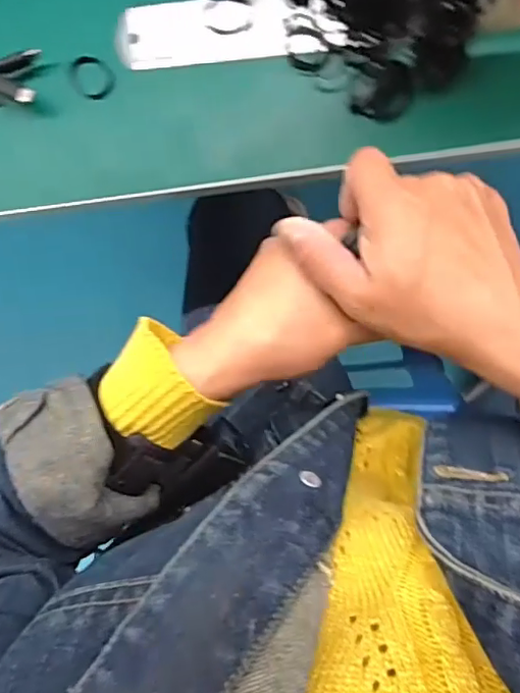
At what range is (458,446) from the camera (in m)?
0.265

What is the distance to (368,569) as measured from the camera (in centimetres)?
21.5

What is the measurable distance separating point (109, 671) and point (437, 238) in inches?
7.81

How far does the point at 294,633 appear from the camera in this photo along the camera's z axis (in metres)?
0.171

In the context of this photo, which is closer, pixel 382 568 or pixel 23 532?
pixel 382 568

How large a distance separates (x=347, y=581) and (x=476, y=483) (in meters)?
0.069

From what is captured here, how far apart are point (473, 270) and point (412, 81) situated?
0.150 meters

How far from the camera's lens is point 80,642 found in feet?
0.592

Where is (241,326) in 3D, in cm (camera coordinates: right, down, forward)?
(-0.9, -1.0, 28.1)

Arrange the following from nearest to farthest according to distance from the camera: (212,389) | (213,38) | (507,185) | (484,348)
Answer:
1. (484,348)
2. (212,389)
3. (213,38)
4. (507,185)

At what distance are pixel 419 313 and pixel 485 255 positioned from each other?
3.8 centimetres

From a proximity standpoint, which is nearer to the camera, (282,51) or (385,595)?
(385,595)

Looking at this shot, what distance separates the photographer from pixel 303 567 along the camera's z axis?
18.8cm

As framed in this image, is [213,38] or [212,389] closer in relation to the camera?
[212,389]

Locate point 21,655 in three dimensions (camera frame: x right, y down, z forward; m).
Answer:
(-0.075, 0.097, 0.176)

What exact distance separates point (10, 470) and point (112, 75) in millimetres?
244

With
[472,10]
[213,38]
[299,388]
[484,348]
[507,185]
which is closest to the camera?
[484,348]

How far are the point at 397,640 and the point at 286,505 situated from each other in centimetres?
5.6

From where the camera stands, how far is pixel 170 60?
352 millimetres

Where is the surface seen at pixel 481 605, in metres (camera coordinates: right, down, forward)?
(0.069, 0.081, 0.177)

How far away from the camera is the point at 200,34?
1.143 feet

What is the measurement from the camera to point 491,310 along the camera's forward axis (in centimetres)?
24.4

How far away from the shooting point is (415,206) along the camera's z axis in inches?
9.64
